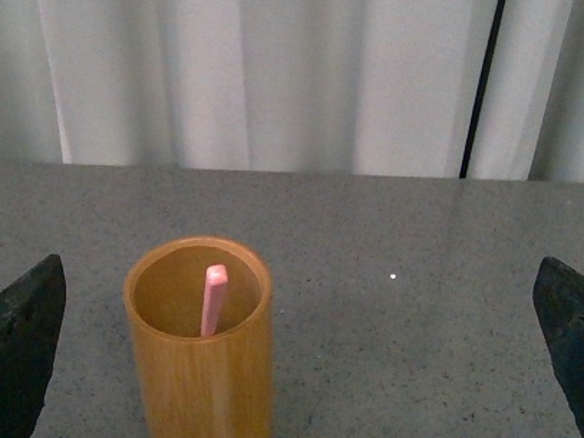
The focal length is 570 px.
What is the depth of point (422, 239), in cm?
54.1
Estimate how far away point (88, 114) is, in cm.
63.4
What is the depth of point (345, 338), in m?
0.437
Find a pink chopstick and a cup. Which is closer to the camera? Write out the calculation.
Pink chopstick: pixel (217, 276), depth ≈ 21.1 cm
Cup: pixel (207, 387), depth ≈ 29.3 cm
Comparison: 21.1 < 29.3
Answer: pink chopstick
